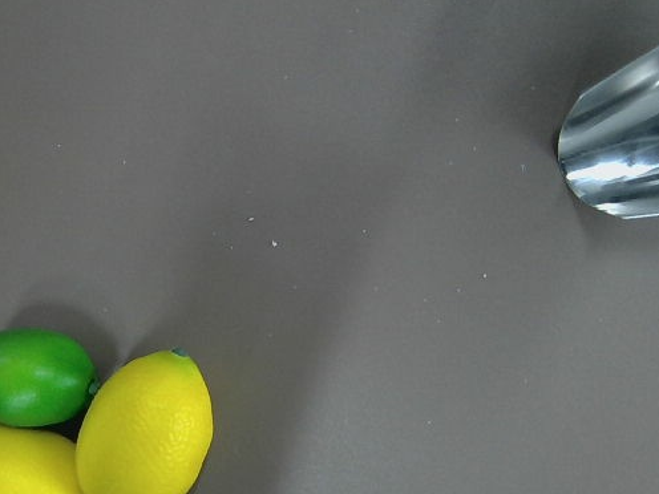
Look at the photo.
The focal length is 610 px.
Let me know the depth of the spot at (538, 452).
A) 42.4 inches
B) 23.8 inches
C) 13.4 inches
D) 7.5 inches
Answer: C)
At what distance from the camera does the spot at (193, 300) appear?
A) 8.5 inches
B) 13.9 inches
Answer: B)
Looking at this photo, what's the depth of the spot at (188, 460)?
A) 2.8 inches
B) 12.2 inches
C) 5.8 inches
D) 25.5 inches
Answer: B)
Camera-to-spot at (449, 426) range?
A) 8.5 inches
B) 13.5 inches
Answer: B)
